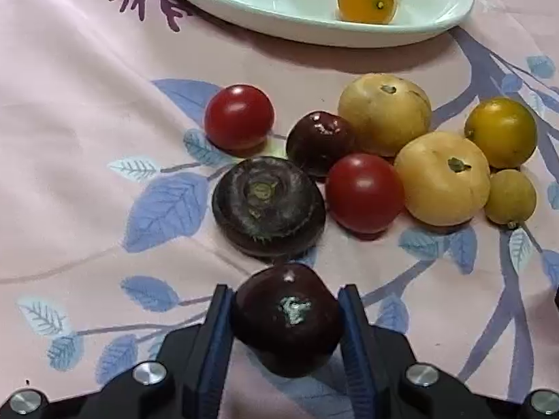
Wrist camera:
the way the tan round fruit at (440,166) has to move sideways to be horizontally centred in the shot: left.
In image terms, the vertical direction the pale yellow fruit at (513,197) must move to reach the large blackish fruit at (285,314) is down.
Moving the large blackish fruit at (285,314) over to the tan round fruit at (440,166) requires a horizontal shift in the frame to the right.
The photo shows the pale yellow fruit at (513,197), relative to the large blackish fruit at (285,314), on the right.
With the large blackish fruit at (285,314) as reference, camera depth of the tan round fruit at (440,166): farther.
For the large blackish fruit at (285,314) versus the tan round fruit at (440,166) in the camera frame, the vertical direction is down.
